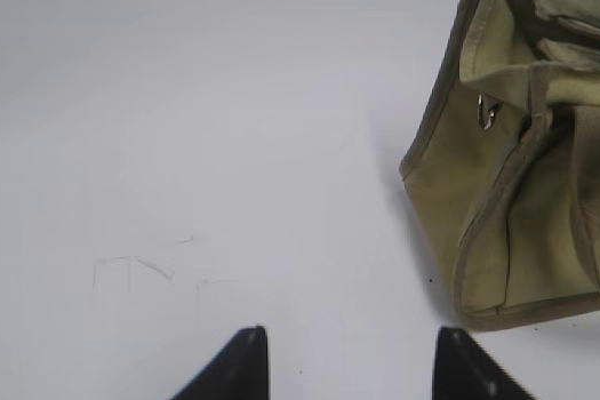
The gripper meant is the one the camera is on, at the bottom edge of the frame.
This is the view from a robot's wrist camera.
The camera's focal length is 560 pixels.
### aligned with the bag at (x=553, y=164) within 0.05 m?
no

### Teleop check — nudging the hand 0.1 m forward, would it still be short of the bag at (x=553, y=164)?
yes

